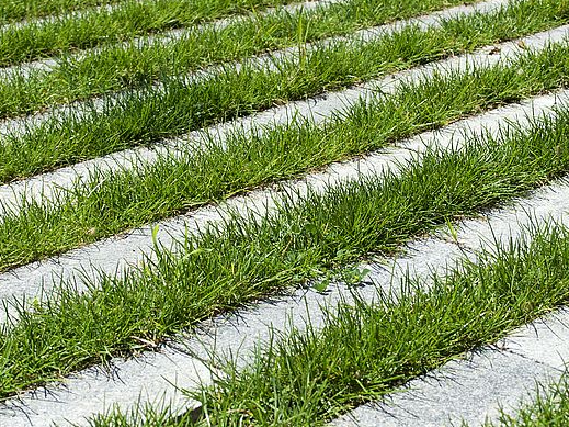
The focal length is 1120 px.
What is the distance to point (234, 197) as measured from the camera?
3653 mm

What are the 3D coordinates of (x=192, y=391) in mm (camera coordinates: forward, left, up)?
(2618, 216, -417)

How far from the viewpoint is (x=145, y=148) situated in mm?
4054

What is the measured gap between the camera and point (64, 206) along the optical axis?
347 centimetres

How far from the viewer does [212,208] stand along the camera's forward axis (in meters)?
3.58

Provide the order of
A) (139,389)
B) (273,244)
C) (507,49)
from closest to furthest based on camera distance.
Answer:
(139,389)
(273,244)
(507,49)

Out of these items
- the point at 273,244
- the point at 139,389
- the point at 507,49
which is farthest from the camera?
the point at 507,49

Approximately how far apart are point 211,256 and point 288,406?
692 millimetres

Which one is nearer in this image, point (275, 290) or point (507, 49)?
point (275, 290)

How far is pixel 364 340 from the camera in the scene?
274cm

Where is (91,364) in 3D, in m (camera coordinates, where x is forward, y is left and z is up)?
(2.76, 0.48, -0.37)

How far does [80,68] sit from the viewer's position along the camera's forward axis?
4656mm

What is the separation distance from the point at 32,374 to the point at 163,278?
19.6 inches

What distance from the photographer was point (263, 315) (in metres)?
2.97

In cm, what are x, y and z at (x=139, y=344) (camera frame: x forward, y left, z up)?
(283, 37, -33)

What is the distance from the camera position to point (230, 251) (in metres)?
3.19

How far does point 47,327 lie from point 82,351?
12 centimetres

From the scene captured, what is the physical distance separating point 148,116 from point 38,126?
40 cm

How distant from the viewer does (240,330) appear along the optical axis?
290 cm

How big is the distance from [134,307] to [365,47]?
2301 mm

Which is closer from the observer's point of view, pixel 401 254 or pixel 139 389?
pixel 139 389

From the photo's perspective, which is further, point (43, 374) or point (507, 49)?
point (507, 49)

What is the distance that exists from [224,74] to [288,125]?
0.62m
